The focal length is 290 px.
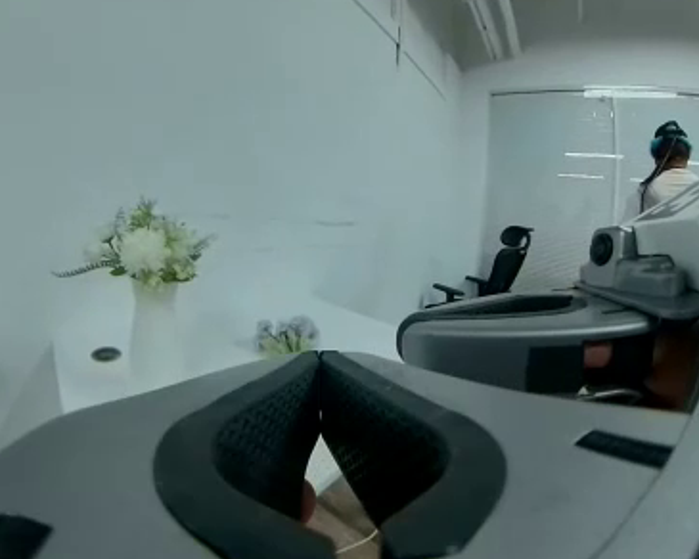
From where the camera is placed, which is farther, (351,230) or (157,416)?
(351,230)

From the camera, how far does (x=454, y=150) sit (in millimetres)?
2709

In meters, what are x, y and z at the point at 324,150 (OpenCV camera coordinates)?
(-0.103, -0.562, 1.173)

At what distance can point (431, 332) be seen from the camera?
0.393ft

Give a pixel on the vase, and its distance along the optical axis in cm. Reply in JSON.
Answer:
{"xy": [152, 335], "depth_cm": 41.5}

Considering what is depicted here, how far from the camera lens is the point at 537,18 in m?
2.152

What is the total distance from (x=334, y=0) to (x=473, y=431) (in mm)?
1673

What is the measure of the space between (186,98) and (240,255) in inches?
21.25

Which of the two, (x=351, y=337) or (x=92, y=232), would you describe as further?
(x=351, y=337)

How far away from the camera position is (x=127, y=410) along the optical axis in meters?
0.065

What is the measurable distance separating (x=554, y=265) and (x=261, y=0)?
3.188 metres

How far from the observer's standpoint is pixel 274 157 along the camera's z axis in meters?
0.966

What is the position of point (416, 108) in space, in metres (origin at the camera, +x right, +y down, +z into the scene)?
(0.525, -1.233, 1.872)

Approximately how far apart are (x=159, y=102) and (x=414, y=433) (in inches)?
35.47

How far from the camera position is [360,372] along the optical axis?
99 millimetres

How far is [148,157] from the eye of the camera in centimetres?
62.0

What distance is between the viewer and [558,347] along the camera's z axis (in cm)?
9.5

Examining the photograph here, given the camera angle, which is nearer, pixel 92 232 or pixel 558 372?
pixel 558 372
